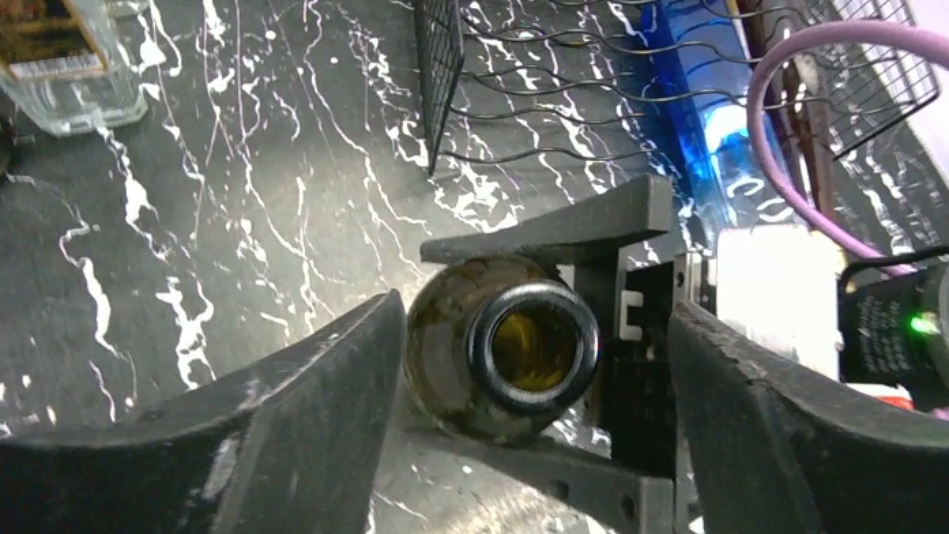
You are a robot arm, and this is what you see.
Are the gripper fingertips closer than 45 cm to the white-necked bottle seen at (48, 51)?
Yes

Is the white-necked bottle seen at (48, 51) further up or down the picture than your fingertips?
Up

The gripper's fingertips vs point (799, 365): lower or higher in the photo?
Higher

